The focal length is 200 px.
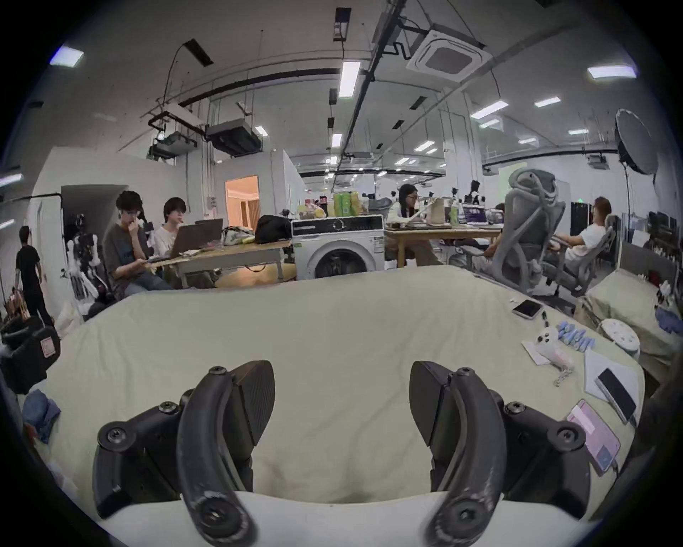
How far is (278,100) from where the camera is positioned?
473.6cm

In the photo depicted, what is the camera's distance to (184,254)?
940 mm

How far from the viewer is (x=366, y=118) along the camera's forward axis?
642.9cm

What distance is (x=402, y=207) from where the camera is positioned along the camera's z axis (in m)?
1.966

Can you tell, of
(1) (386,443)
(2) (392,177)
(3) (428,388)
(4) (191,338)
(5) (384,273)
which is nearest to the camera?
(3) (428,388)

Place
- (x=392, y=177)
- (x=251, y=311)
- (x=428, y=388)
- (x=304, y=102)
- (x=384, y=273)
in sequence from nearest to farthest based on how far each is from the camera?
(x=428, y=388) → (x=251, y=311) → (x=384, y=273) → (x=304, y=102) → (x=392, y=177)

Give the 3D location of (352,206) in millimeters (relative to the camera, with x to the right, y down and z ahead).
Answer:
(71, -419, 1222)

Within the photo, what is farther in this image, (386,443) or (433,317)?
(433,317)

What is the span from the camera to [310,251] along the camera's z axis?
4.106 ft

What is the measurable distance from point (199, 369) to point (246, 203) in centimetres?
662.2

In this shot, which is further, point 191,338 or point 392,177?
point 392,177

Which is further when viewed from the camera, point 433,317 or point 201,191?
point 201,191

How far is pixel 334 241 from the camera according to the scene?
1.248 metres

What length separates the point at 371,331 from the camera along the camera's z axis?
48.3cm

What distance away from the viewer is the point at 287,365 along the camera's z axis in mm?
377

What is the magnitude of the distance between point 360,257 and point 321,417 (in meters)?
1.113

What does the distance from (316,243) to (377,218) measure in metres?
0.419

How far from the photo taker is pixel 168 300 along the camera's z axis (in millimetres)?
737

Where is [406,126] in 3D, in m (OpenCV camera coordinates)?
(2.676, -6.050, 6.628)

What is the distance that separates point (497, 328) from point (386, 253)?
981 millimetres

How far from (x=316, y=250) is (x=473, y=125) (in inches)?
286.26

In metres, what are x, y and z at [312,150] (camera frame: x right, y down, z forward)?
(-1.143, -4.821, 6.936)

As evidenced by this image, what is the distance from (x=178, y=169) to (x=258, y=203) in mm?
2855
